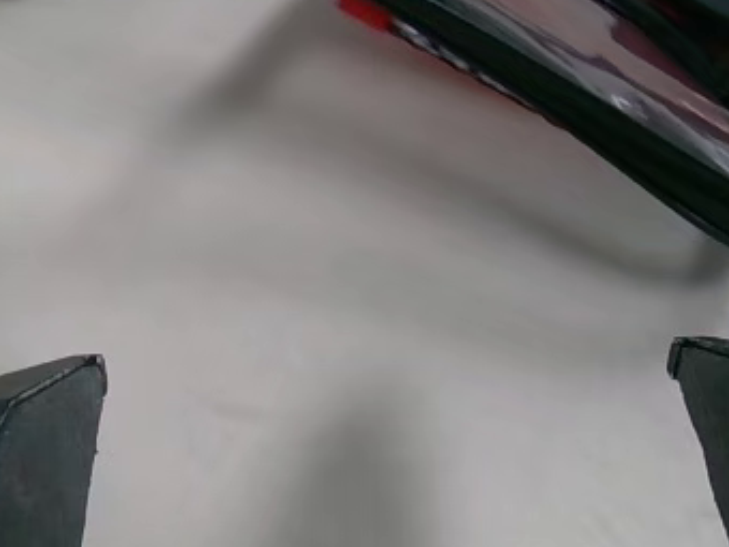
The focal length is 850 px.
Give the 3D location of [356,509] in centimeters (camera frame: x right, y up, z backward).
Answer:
(-0.1, -3.6, -12.9)

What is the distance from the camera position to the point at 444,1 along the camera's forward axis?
12.6 cm

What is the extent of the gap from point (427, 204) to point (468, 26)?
57 mm

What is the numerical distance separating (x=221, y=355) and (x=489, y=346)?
4.9 cm

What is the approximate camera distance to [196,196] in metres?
0.164

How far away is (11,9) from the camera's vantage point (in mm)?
185

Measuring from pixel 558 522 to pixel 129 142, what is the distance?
0.353 feet

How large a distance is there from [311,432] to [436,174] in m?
0.070

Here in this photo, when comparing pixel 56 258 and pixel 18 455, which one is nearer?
pixel 18 455

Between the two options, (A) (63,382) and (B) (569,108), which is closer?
(A) (63,382)

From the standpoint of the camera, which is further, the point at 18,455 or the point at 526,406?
the point at 526,406

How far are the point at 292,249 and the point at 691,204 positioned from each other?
0.070 metres

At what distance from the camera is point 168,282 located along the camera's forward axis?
0.489ft

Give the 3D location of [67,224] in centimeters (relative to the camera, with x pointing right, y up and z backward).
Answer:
(-5.5, 0.9, -15.2)

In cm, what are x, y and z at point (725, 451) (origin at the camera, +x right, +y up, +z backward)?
(4.0, -2.0, -9.6)

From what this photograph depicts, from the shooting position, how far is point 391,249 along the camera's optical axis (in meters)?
0.167

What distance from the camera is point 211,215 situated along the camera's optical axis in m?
0.162

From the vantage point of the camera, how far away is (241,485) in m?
0.127

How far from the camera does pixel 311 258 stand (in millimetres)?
160

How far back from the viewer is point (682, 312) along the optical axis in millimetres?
174

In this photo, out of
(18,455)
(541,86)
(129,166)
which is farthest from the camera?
(129,166)

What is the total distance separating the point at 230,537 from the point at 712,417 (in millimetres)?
67

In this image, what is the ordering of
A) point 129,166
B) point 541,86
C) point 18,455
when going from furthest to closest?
point 129,166, point 541,86, point 18,455
